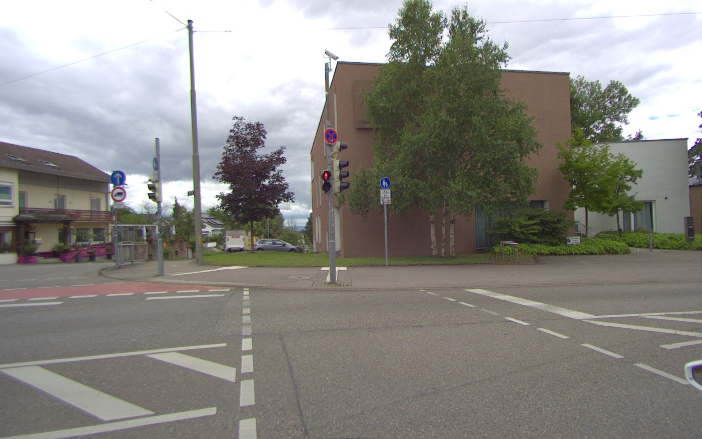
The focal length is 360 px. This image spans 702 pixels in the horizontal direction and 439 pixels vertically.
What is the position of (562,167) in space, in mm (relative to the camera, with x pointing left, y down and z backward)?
(-11786, -2971, -20290)

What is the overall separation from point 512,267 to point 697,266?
720cm

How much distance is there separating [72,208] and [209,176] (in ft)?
79.3

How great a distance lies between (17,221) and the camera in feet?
94.7

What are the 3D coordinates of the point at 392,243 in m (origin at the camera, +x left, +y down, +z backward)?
(-2.10, 1.13, -19.48)

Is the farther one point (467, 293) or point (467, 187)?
point (467, 187)

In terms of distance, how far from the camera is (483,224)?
20032 millimetres

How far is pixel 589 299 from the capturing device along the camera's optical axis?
719 centimetres

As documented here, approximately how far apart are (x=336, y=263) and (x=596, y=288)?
313 inches

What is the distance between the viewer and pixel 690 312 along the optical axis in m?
6.14

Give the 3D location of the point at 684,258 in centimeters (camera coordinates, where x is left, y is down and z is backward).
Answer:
(-1432, 151, -1558)

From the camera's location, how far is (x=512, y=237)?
18.3 m

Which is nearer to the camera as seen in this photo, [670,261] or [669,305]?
[669,305]

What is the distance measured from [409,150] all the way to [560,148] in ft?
33.2

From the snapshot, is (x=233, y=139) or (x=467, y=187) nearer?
(x=467, y=187)

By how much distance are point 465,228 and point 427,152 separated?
308 inches

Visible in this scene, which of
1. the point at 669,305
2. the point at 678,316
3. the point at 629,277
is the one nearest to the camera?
the point at 678,316

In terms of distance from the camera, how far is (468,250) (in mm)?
20152

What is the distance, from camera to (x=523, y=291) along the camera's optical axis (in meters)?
8.17

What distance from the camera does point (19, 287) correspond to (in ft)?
30.0

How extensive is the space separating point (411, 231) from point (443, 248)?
210cm

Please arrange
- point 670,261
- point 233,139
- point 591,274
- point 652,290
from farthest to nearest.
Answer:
point 233,139 > point 670,261 > point 591,274 > point 652,290

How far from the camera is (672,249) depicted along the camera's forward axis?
18.7 meters
